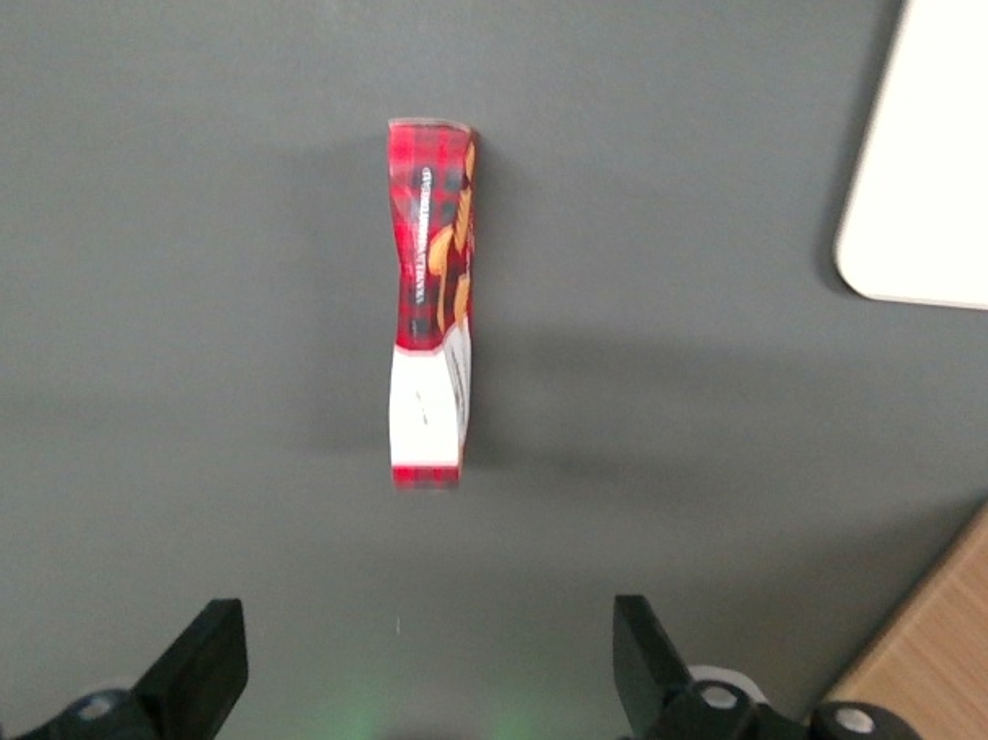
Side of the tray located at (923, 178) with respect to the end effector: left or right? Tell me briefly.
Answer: right
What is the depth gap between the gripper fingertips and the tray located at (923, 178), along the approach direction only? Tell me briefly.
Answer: Approx. 28.2 centimeters.
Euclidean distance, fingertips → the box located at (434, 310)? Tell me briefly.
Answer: About 22.5 centimeters.
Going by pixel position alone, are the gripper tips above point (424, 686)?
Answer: Yes.
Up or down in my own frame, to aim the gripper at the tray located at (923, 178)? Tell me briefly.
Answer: Shift up.
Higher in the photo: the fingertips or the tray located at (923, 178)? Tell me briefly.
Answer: In the photo, the tray located at (923, 178) appears higher than the fingertips.
